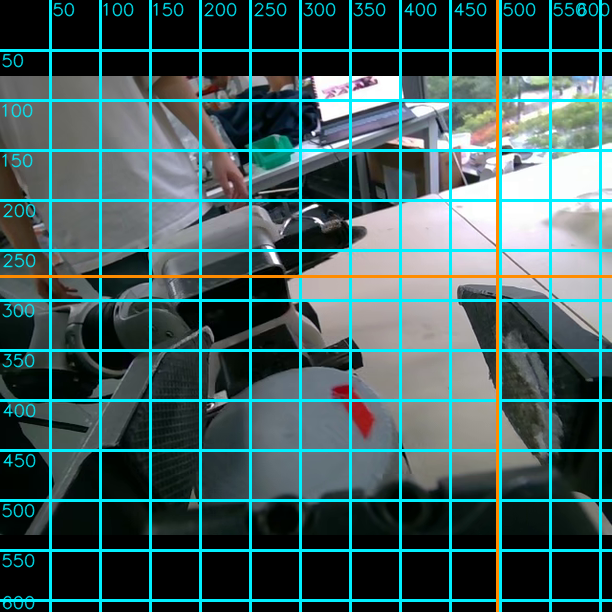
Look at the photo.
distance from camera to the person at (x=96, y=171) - 84.6cm
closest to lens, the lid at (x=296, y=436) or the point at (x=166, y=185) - the lid at (x=296, y=436)
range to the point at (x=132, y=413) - 6.4cm
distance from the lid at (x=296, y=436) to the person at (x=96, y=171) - 94.2cm
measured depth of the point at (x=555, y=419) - 6.5cm
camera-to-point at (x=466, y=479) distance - 4.9cm
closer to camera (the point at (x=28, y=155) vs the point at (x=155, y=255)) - the point at (x=155, y=255)
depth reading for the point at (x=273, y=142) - 122.9cm
